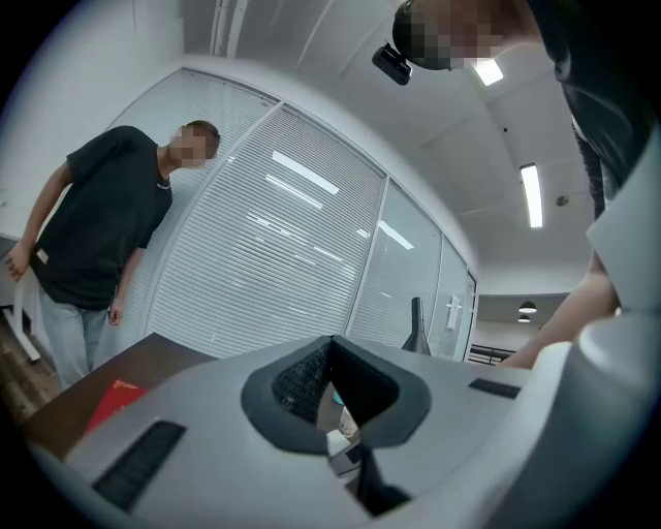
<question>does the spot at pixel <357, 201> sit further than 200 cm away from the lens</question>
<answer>No</answer>
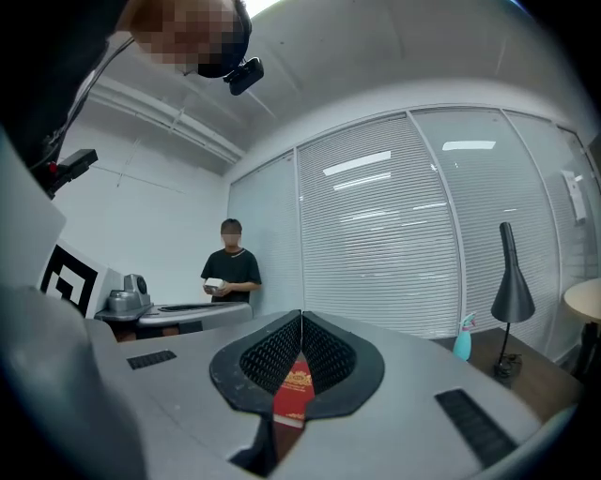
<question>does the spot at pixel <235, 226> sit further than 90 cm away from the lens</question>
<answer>Yes</answer>
